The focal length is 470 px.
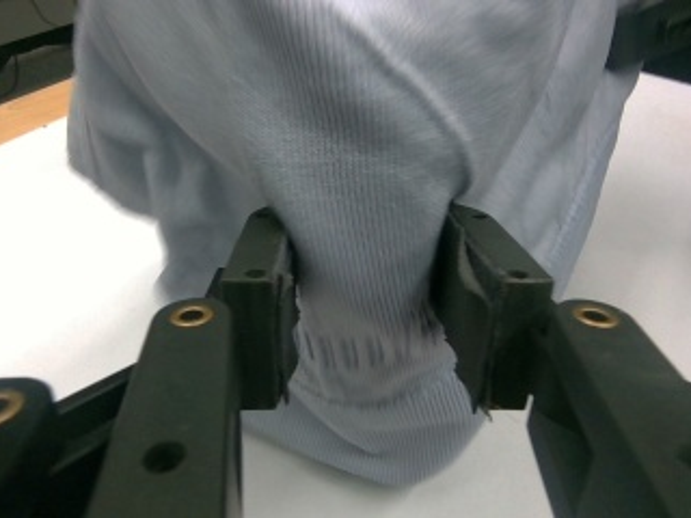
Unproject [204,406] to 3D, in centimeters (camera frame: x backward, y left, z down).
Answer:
(-5.8, 1.8, 1.8)

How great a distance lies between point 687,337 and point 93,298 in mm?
301

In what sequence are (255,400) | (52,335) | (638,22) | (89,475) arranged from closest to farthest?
(89,475), (255,400), (638,22), (52,335)

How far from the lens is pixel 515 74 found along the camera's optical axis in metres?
0.101

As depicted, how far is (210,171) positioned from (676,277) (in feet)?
0.873

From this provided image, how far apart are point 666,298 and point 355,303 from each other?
0.229m

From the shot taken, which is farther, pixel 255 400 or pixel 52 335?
pixel 52 335

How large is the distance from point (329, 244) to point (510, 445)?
147 mm

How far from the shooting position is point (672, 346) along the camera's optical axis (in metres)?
0.234

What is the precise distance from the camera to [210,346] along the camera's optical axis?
0.225 feet

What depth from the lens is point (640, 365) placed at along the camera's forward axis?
6.5 centimetres

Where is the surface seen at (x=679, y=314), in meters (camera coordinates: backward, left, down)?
(-0.248, -0.175, 0.029)

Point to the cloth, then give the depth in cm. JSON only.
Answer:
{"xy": [353, 130], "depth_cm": 8.9}

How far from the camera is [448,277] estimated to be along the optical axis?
0.098 metres

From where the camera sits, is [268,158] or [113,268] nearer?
[268,158]

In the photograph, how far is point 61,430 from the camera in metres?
0.062

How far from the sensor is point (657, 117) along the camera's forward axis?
15.78 inches

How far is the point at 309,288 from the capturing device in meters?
0.103
